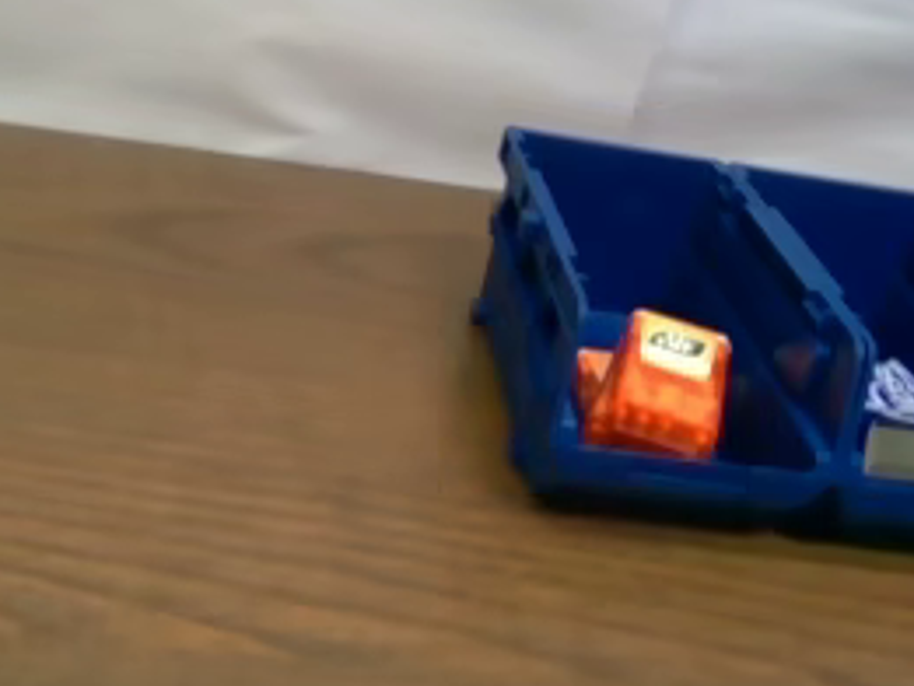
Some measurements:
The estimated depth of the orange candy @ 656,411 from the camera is 15.2 inches.
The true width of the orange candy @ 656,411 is 1.6 inches.
